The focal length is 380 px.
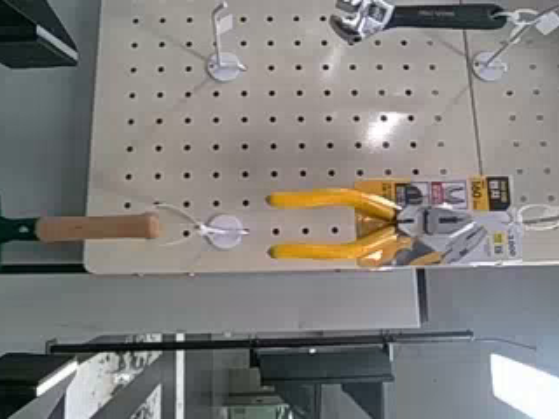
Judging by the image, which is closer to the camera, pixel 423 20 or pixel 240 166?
pixel 423 20

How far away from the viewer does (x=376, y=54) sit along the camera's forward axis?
0.41 m

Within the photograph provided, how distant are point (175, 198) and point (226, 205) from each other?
0.05m

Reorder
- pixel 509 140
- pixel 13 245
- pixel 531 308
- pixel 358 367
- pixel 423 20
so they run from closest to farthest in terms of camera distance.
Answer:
pixel 423 20, pixel 13 245, pixel 509 140, pixel 358 367, pixel 531 308

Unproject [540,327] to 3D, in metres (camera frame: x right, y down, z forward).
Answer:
(1.611, 0.731, 2.370)

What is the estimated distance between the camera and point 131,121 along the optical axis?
38.2 centimetres

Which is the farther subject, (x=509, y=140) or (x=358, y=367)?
(x=358, y=367)

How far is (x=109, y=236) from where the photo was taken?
0.27m

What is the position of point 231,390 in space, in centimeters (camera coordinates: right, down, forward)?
(-39.2, 147.7, 304.3)

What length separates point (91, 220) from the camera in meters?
0.27

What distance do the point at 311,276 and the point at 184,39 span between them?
287 millimetres

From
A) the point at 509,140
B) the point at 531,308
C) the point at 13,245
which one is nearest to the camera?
the point at 13,245

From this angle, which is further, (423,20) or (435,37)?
(435,37)

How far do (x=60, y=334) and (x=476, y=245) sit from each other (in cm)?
40.1

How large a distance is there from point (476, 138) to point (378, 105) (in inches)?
4.24

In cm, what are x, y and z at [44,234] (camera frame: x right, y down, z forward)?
(-17.2, 1.9, 26.8)

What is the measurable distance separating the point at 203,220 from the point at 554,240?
0.35 metres

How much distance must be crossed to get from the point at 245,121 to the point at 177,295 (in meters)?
0.20

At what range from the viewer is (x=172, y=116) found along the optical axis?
38.4cm

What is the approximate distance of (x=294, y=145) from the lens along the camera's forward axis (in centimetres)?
38.6

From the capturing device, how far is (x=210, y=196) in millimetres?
372

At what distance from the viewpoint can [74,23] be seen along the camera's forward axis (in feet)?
1.43

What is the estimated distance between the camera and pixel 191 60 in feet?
1.30
